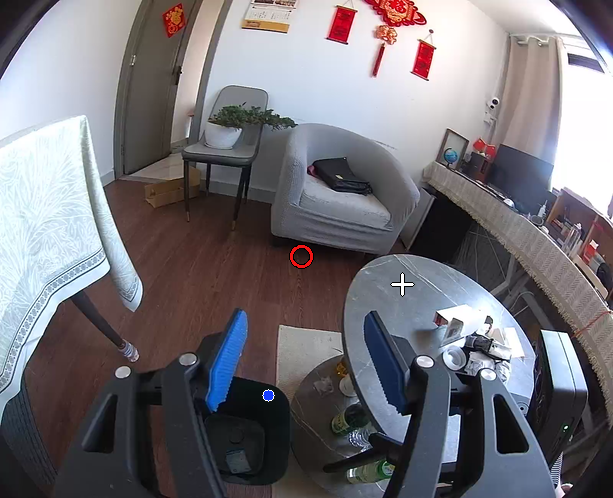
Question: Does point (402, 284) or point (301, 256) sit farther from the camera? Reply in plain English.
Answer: Point (301, 256).

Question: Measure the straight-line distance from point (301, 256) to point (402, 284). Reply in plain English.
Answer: Straight line: 926 mm.

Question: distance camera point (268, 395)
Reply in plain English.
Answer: I'd estimate 436 mm.

